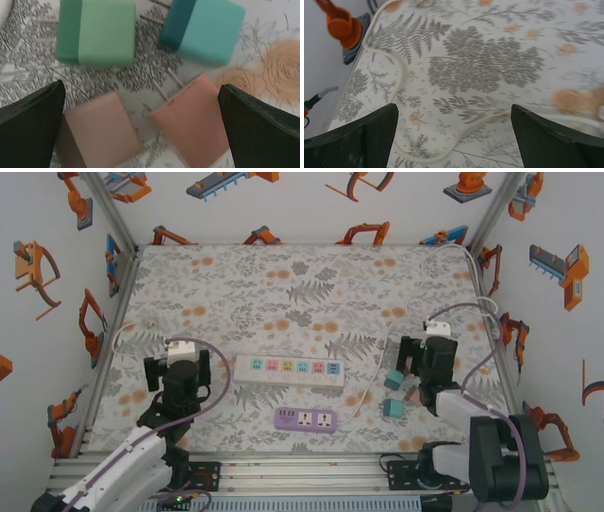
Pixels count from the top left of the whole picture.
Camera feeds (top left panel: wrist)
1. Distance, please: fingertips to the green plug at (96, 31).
Around 4.3 cm.
